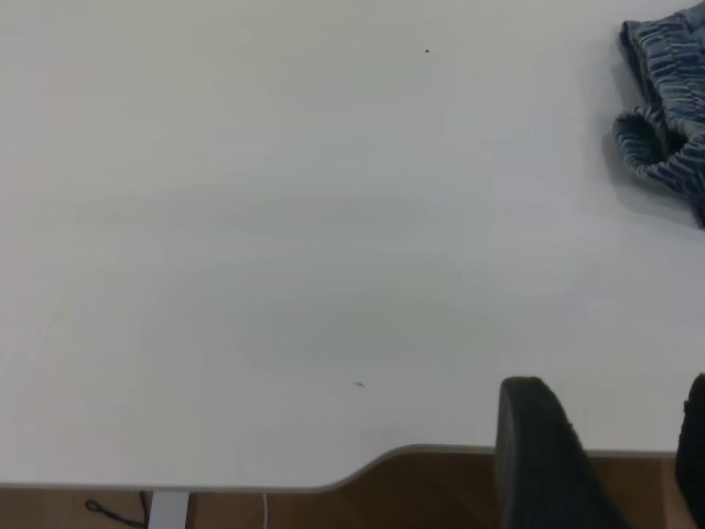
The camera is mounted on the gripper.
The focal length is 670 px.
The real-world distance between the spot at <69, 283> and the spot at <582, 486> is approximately 38.7 cm.
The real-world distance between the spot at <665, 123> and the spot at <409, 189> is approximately 17.9 cm.
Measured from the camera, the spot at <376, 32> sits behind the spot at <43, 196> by 9.0 cm.
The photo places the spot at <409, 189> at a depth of 46.8 cm.
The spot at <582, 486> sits 9.2 cm from the camera.
